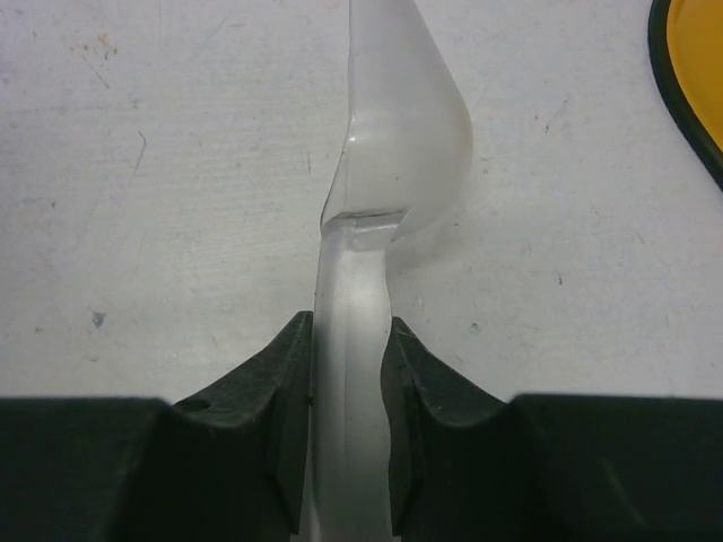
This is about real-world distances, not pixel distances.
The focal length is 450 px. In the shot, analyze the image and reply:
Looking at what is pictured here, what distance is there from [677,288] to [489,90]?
0.109 metres

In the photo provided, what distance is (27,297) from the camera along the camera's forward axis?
156 millimetres

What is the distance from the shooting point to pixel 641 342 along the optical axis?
15.5 centimetres

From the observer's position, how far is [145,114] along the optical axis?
18.5 centimetres

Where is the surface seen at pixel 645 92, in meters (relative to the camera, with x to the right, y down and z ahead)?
(0.128, -0.079, 0.196)

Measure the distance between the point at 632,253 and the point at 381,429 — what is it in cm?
11.6

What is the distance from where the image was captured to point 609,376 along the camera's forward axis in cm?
15.1

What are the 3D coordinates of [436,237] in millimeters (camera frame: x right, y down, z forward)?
(29, -12, 168)

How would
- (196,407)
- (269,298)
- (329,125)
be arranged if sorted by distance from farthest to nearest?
1. (329,125)
2. (269,298)
3. (196,407)

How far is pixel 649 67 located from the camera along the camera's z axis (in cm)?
20.1

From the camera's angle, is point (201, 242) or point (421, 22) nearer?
point (201, 242)

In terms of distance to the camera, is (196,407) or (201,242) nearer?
(196,407)

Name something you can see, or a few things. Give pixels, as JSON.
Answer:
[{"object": "clear scoop", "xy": [395, 124]}]

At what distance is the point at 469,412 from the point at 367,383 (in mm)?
75

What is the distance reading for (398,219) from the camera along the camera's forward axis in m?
0.160

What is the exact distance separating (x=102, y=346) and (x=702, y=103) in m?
0.255

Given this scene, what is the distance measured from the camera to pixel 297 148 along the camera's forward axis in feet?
0.593

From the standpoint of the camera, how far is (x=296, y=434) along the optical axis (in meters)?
0.095
